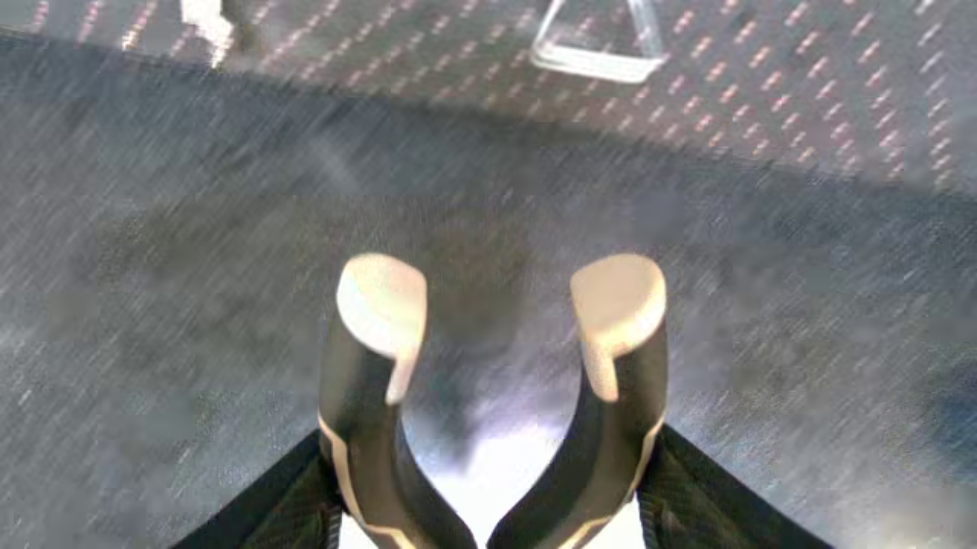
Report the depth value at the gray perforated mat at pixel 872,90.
21.7 centimetres

